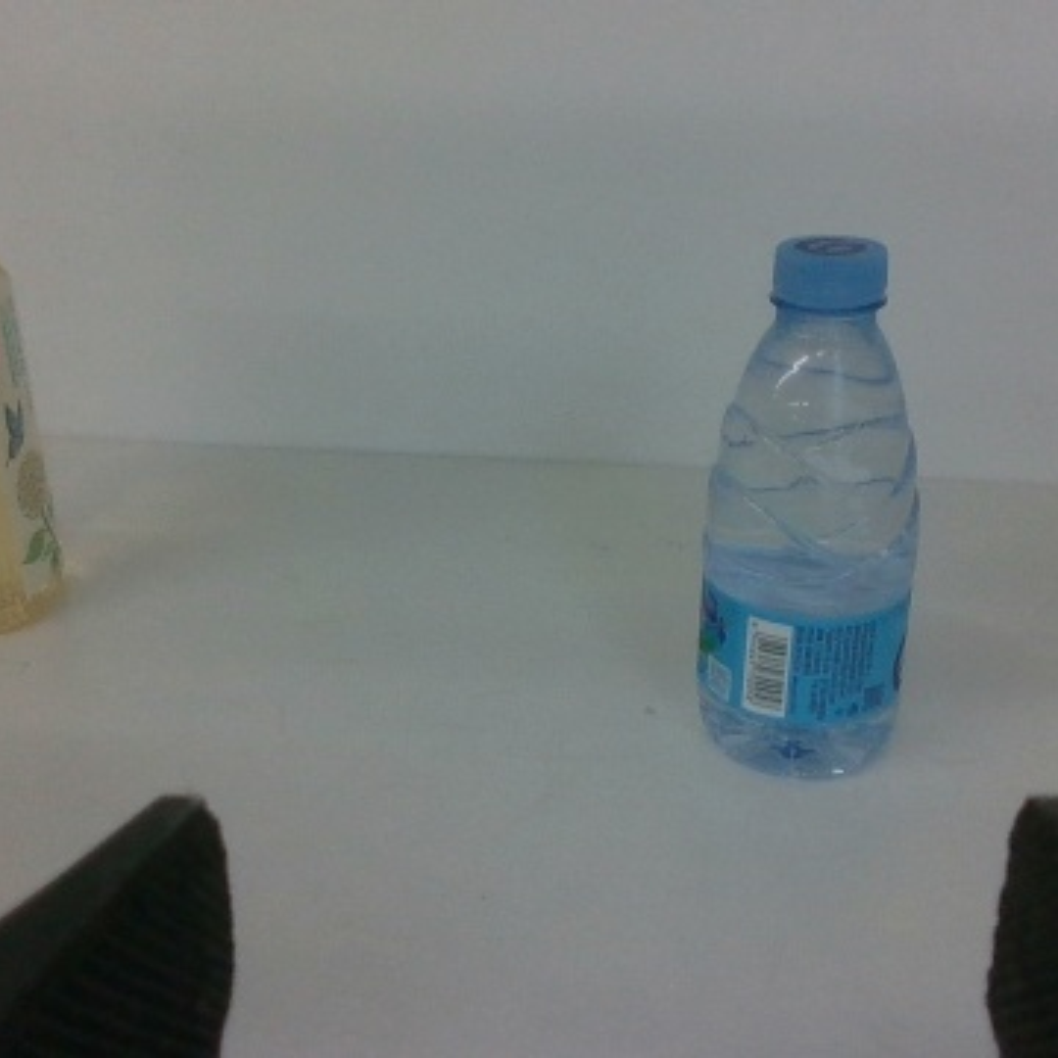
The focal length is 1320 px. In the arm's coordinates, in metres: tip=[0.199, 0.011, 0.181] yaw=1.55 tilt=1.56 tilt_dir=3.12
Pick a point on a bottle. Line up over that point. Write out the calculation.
Bottle: pixel (809, 533)
Spot straight below the gripper: below the image
Error right in the image ≈ 0.066 m
Error up in the image ≈ 0.260 m
Image right, in the arm's axes = (cos(yaw), sin(yaw)) = (cos(1.55), sin(1.55)) = (0.021, 1.000)
Image up, in the arm's axes = (-sin(yaw), cos(yaw)) = (-1.000, 0.021)
Move = error right * image right + error up * image up = 0.066 * (0.021, 1.000) + 0.260 * (-1.000, 0.021) = (-0.259, 0.071) m
Goal = tip + move = (0.199, 0.011) + (-0.259, 0.071) = (-0.060, 0.082) m
Length of the move = sqrt((-0.259)^2 + 0.071^2) = 0.269 m
Lined up already (within 0.02 m)? 0.269 >= 0.02, so no
